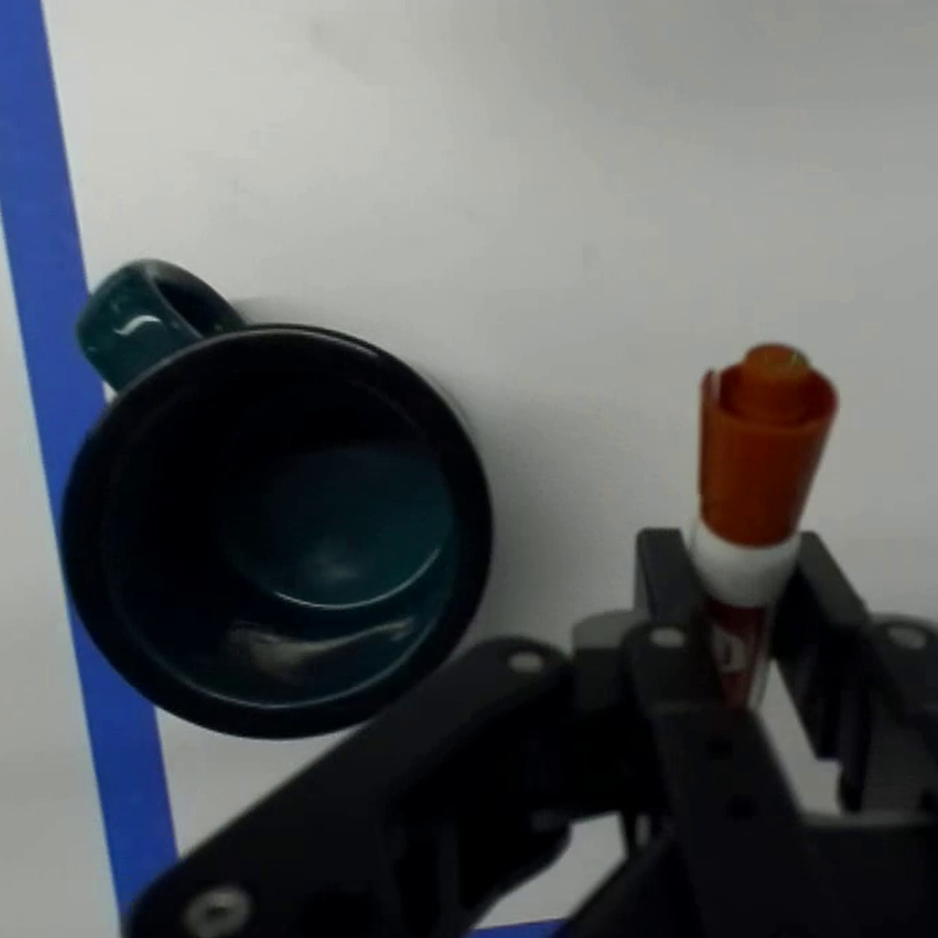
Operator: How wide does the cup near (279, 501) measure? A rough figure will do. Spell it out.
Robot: four inches
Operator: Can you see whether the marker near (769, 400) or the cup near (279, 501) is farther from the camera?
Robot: the cup
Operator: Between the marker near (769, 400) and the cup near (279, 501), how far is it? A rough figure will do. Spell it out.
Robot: nine inches
